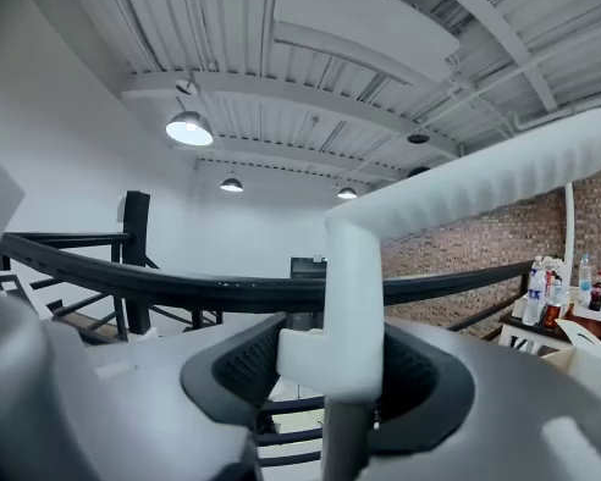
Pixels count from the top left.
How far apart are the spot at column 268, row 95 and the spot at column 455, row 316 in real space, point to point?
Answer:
About 4.66 metres.
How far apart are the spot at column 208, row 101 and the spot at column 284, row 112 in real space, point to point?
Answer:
About 1.27 metres.
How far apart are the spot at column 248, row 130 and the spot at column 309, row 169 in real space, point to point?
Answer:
About 2.43 metres.
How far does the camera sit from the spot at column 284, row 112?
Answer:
About 2.66 metres.
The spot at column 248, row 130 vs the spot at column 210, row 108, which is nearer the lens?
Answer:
The spot at column 210, row 108.
